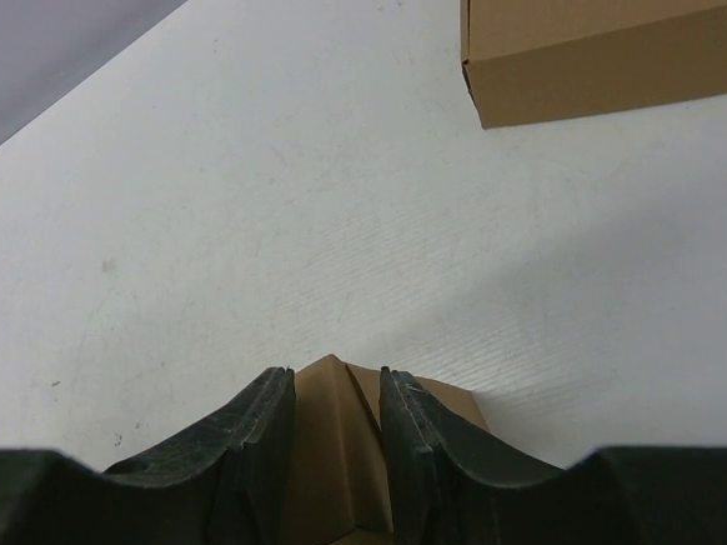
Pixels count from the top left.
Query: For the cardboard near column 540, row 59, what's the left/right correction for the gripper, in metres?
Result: 0.120 metres to the right.
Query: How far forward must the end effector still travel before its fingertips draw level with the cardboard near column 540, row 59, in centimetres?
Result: About 20.7 centimetres.
